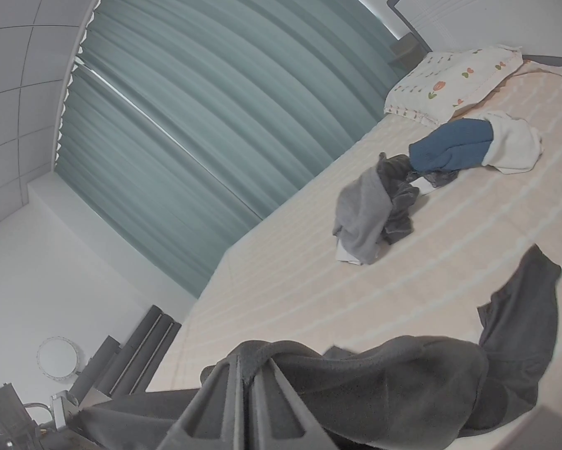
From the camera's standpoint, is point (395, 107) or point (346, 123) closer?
point (395, 107)

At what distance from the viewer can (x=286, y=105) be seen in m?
1.43

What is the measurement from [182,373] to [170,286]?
2.19 m

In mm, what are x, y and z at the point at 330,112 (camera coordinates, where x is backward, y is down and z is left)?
(-1424, -775, -364)

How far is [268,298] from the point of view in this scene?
2.227 ft

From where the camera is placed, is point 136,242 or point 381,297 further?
point 136,242

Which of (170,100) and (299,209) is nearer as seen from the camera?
(299,209)

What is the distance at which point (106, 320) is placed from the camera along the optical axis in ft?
6.16

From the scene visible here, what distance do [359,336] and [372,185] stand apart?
1.034ft

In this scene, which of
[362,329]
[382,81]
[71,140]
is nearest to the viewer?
[362,329]

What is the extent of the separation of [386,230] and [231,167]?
1.49 meters

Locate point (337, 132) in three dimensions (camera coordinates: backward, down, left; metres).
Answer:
(-1.483, -0.655, -0.414)

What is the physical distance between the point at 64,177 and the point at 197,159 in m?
2.24

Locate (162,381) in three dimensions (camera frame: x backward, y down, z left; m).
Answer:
(-0.713, 0.705, 0.510)

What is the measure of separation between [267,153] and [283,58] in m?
0.69

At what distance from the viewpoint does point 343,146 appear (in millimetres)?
1526

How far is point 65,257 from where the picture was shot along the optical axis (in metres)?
1.82

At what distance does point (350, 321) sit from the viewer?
0.39 metres

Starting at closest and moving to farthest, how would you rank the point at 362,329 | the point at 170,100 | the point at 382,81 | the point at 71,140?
the point at 362,329, the point at 382,81, the point at 170,100, the point at 71,140

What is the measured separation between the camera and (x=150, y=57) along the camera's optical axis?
1282 mm

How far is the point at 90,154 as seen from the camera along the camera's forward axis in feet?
5.84

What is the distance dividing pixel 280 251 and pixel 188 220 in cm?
150.4

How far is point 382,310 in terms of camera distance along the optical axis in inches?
14.00
